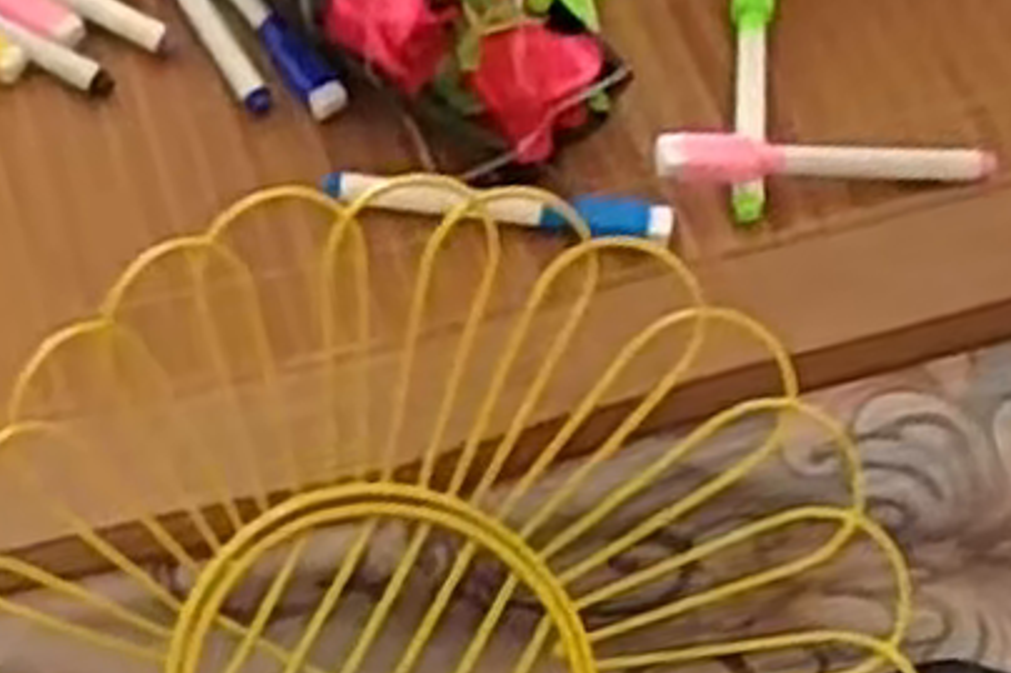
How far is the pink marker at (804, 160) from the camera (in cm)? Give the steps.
Edges: (653, 158), (996, 162)
True size across the view ~ 11.2 cm
Size in pixels = sqrt((996 - 653)**2 + (162 - 158)**2) = 343 px
Focal length ~ 1810 px
Depth = focal length * true size / size in pixels = 1810 * 11.2 / 343 = 59.1 cm
